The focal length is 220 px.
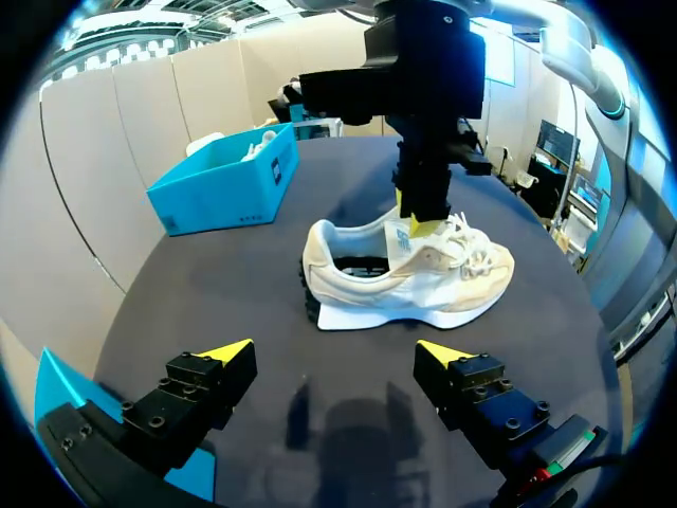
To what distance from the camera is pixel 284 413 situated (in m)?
0.192

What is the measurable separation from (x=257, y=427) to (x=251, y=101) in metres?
2.886

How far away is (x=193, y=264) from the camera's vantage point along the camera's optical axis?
1.221ft

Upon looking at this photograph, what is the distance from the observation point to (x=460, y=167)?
1.952 feet

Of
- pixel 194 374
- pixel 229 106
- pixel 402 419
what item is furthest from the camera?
pixel 229 106

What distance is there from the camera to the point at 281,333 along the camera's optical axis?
26.4 centimetres

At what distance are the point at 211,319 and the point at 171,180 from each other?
0.417 metres

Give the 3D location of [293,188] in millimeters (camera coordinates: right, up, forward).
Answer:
(-107, 178, 538)

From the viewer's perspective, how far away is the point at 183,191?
1.206ft

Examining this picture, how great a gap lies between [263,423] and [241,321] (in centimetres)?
14.3

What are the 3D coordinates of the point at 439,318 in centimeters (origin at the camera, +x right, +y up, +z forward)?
(12.1, -6.8, 23.6)

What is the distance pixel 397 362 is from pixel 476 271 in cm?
13.7

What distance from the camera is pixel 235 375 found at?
0.272 feet

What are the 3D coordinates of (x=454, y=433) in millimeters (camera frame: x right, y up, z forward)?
(122, -180, 155)

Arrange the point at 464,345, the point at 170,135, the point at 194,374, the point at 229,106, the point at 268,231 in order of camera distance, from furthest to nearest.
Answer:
the point at 229,106 > the point at 170,135 > the point at 268,231 > the point at 464,345 > the point at 194,374

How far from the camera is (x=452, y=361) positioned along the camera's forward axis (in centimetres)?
7.3

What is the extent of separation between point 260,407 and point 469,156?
0.930ft

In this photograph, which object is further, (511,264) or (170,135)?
(170,135)

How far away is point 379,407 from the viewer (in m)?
0.191

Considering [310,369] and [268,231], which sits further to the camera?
[268,231]

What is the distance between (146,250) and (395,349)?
1.978m

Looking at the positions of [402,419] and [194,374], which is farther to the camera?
[402,419]

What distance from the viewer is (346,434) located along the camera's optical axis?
0.173 meters
